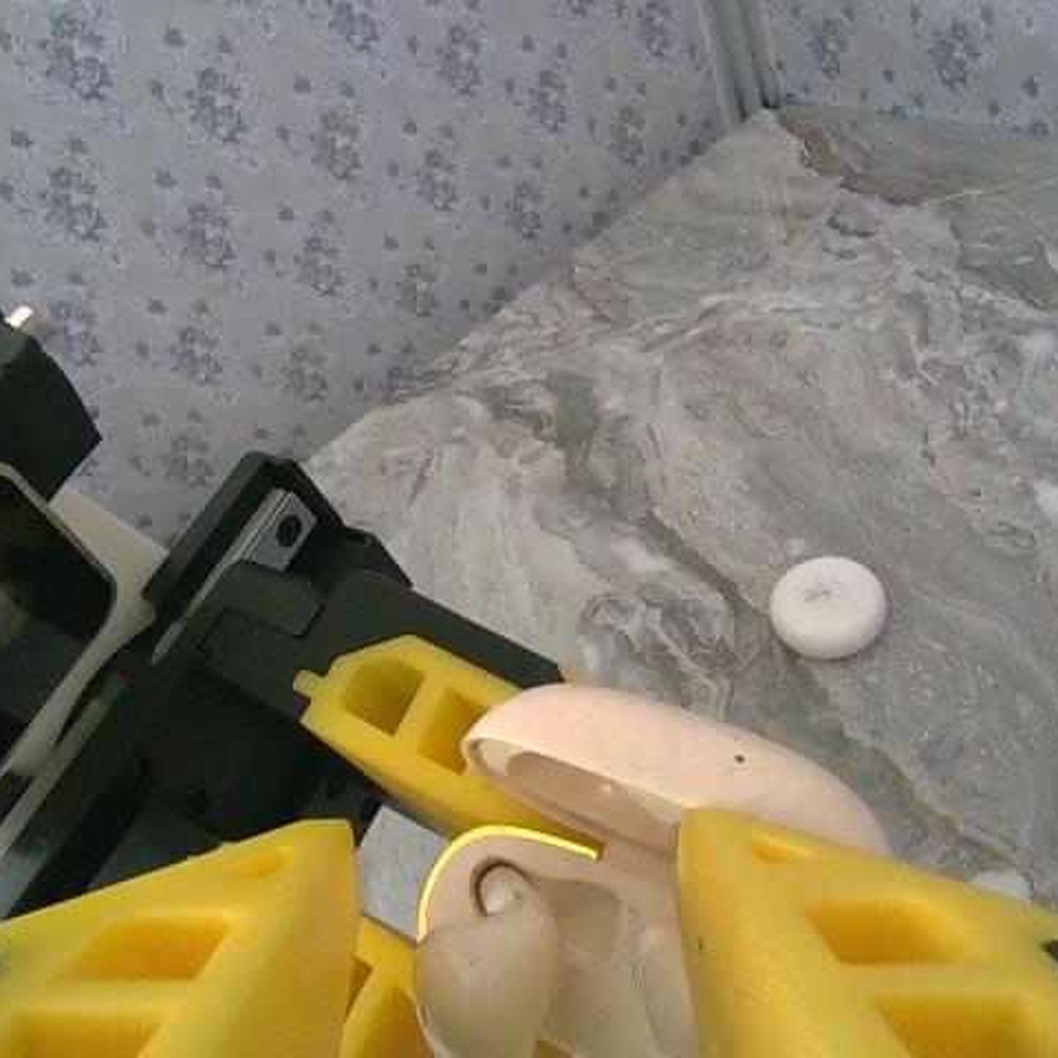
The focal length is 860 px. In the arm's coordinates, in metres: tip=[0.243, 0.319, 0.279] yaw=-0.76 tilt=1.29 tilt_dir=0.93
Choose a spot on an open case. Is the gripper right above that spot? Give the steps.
Open case: pixel (682, 772)
Going straight down, the gripper lands at: (560, 902)
Offset right in the image ≈ 0.019 m
Offset up in the image ≈ 0.008 m
Image right, in the arm's axes = (cos(yaw), sin(yaw)) = (cos(-0.76), sin(-0.76)) = (0.725, -0.689)
Image up, in the arm's axes = (-sin(yaw), cos(yaw)) = (0.689, 0.725)
Move = offset right · image right + offset up · image up = 0.019 · (0.725, -0.689) + 0.008 · (0.689, 0.725) = (0.019, -0.007) m
Goal = tip + move = (0.243, 0.319) + (0.019, -0.007) = (0.262, 0.312) m
Distance to move = √(0.019² + (-0.007)²) = 0.02025 m
Lined up (within 0.02 m)? 0.02025 ≥ 0.02, so no
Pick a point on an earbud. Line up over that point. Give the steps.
Earbud: pixel (486, 970)
Going straight down, the gripper lands at: (560, 902)
Offset right in the image ≈ -0.008 m
Offset up in the image ≈ -0.008 m
Image right, in the arm's axes = (cos(yaw), sin(yaw)) = (cos(-0.76), sin(-0.76)) = (0.725, -0.689)
Image up, in the arm's axes = (-sin(yaw), cos(yaw)) = (0.689, 0.725)
Move = offset right · image right + offset up · image up = -0.008 · (0.725, -0.689) + (-0.008) · (0.689, 0.725) = (-0.011, 0.000) m
Goal = tip + move = (0.243, 0.319) + (-0.011, 0.000) = (0.232, 0.319) m
Distance to move = √((-0.011)² + 0.000²) = 0.011 m
Lined up already (within 0.02 m)? 0.011 < 0.02, so yes
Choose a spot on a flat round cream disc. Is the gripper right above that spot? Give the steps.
Flat round cream disc: pixel (829, 607)
Going straight down, the gripper lands at: (560, 902)
Offset right in the image ≈ 0.054 m
Offset up in the image ≈ 0.207 m
Image right, in the arm's axes = (cos(yaw), sin(yaw)) = (cos(-0.76), sin(-0.76)) = (0.725, -0.689)
Image up, in the arm's axes = (-sin(yaw), cos(yaw)) = (0.689, 0.725)
Move = offset right · image right + offset up · image up = 0.054 · (0.725, -0.689) + 0.207 · (0.689, 0.725) = (0.182, 0.113) m
Goal = tip + move = (0.243, 0.319) + (0.182, 0.113) = (0.425, 0.432) m
Distance to move = √(0.182² + 0.113²) = 0.214 m
Lined up (within 0.02 m)? 0.214 ≥ 0.02, so no
